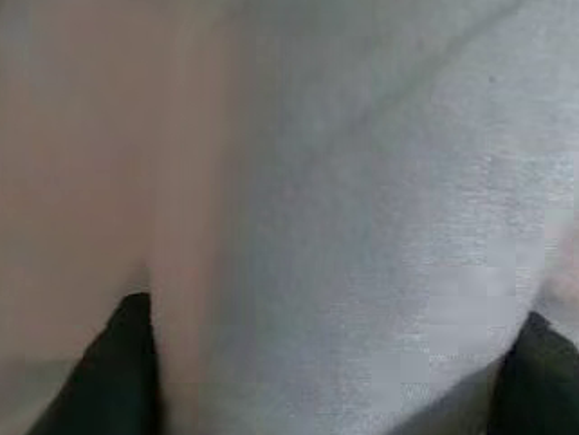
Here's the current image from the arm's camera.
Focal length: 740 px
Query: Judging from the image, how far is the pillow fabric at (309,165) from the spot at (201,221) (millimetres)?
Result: 13mm
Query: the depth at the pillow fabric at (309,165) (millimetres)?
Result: 70mm
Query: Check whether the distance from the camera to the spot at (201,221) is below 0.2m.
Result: yep
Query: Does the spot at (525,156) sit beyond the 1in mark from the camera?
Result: yep
